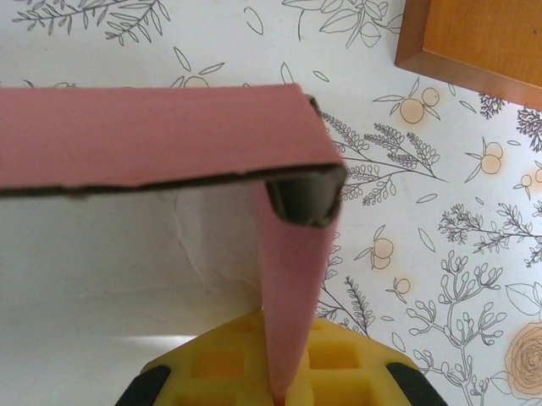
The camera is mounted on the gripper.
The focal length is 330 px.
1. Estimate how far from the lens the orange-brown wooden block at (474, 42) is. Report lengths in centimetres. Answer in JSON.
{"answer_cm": 12.6}
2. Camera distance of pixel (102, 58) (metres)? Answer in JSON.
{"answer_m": 0.113}
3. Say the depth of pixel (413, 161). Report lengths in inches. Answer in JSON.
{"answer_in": 5.6}
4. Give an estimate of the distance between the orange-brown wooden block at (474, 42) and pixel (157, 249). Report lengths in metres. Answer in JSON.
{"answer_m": 0.143}
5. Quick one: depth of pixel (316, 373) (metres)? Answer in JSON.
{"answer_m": 0.061}
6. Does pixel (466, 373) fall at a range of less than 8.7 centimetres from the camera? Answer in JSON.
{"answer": false}
